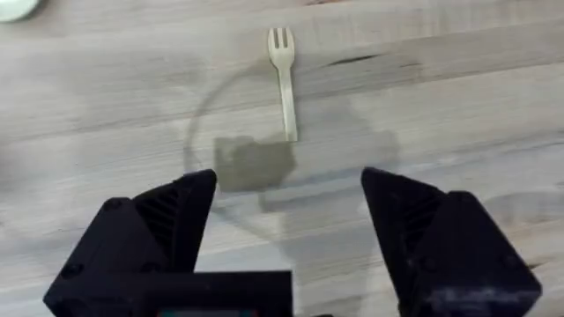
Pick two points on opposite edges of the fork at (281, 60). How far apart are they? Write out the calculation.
Real size ≈ 9.1 cm
Opposite edges: (280, 27), (283, 120)
Size in pixels = √((283 - 280)² + (120 - 27)²) = 93 px
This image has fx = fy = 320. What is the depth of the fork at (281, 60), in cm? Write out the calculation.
Distance = focal length · real size / size in pixels = 320 · 9.1 / 93 = 31.3 cm
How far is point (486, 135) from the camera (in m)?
0.356
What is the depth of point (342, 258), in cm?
35.9
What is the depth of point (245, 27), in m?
0.313
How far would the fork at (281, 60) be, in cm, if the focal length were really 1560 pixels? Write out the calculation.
Distance = focal length · real size / size in pixels = 1560 · 9.1 / 93 = 152.6 cm
